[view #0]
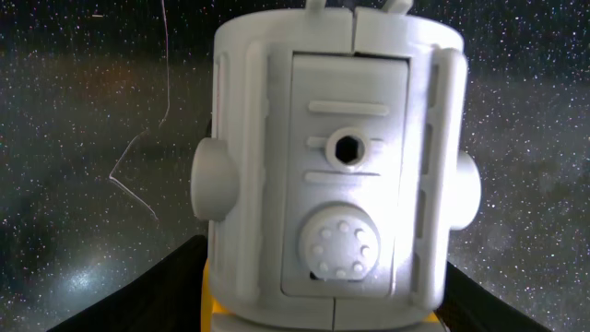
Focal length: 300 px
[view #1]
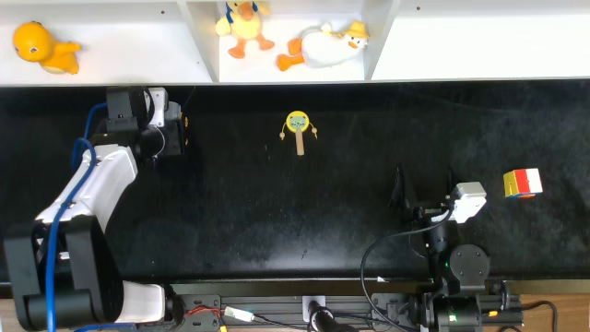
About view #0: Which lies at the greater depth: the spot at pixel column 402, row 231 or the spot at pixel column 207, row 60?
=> the spot at pixel column 207, row 60
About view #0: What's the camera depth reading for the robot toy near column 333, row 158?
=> ~57 millimeters
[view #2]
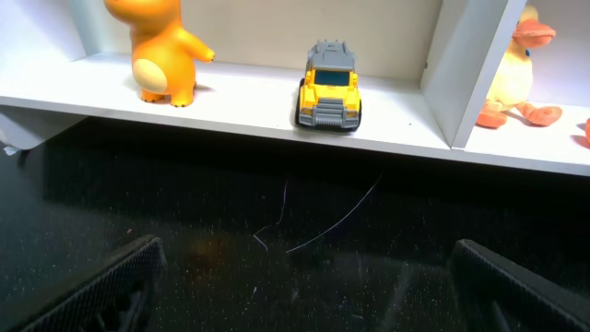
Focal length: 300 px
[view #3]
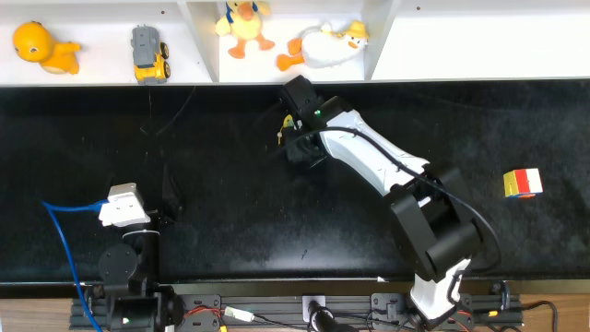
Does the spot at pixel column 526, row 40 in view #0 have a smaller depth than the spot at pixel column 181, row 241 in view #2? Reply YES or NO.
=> YES
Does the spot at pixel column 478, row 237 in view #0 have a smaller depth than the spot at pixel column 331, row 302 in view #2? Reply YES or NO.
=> YES
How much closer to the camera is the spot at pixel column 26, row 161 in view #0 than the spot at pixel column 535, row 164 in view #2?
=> 171 millimeters
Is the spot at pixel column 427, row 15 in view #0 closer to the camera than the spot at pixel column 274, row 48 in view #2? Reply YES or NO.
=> YES
